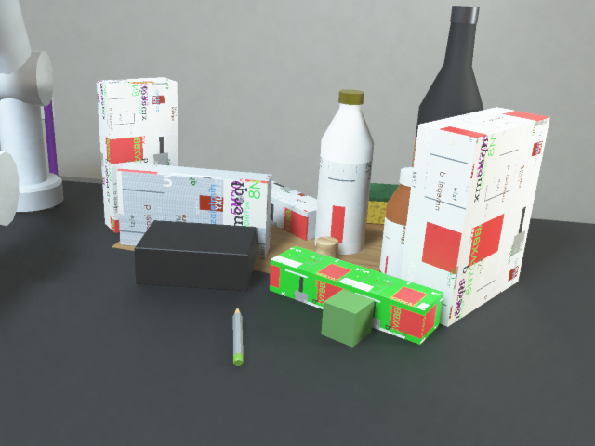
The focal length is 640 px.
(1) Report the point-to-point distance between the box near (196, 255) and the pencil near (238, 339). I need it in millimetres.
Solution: About 130 millimeters
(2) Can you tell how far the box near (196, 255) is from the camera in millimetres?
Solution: About 686 millimeters
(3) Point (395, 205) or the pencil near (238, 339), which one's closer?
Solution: The pencil near (238, 339)
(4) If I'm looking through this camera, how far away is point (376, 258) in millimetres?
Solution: About 799 millimeters
